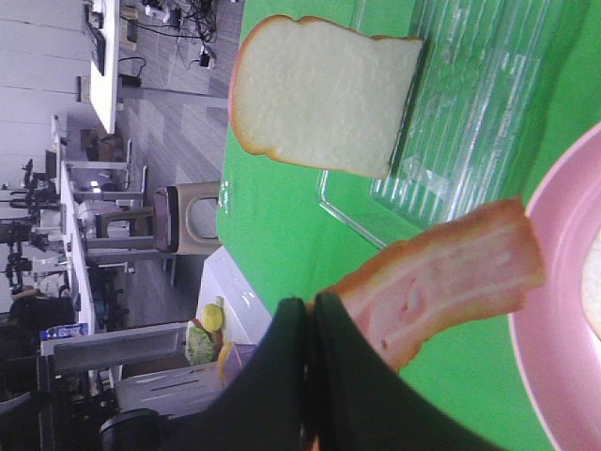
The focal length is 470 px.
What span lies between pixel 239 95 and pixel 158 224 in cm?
168.6

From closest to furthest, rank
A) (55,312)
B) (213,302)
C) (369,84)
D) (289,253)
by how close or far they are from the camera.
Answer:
(369,84), (289,253), (213,302), (55,312)

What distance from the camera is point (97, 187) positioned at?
4072 mm

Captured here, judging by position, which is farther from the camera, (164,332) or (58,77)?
(58,77)

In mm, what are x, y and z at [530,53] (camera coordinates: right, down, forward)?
(133, -89, 274)

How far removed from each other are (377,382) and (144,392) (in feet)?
3.91

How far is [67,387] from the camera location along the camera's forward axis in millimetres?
1055

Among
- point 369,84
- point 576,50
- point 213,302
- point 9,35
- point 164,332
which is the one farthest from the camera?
point 9,35

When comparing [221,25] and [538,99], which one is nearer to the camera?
[538,99]

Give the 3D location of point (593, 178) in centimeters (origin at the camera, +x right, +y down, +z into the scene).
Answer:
(14.1, -1.4, 22.8)

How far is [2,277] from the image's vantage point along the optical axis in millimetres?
3573

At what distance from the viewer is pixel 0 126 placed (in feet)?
13.25

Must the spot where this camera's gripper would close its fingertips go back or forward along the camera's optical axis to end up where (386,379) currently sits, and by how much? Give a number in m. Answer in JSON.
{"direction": "back", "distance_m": 0.041}

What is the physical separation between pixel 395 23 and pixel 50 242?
3906 millimetres

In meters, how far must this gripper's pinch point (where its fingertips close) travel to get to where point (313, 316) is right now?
0.02

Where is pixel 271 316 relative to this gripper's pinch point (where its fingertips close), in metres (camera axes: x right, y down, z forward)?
(-0.034, 0.100, 0.445)

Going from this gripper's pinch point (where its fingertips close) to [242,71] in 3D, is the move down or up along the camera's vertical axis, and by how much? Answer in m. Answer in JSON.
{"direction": "up", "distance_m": 0.120}

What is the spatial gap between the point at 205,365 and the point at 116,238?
2.37m

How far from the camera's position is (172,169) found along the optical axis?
3.27m

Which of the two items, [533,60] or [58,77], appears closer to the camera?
[533,60]

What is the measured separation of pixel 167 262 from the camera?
335.4cm

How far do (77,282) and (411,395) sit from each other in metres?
2.78

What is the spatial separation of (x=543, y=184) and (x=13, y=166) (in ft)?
15.49

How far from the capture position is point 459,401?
32.0 cm

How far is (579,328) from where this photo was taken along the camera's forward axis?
23.7 centimetres

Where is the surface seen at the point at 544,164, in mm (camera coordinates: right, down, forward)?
(138, -24, 267)

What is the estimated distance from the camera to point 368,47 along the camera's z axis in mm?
328
